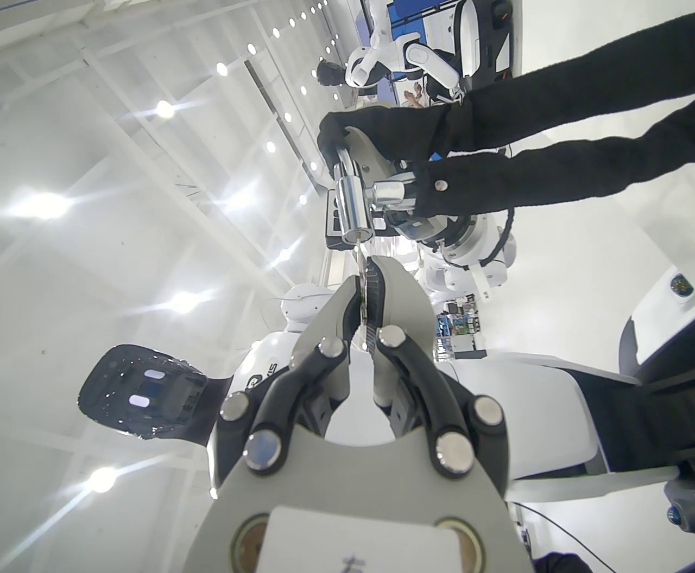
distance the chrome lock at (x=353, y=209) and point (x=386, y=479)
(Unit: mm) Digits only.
105

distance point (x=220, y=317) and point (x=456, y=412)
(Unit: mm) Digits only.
4030

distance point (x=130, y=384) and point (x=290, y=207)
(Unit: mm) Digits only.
4729

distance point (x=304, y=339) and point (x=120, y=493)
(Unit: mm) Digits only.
3812

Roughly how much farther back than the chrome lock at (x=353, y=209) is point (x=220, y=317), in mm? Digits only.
3459

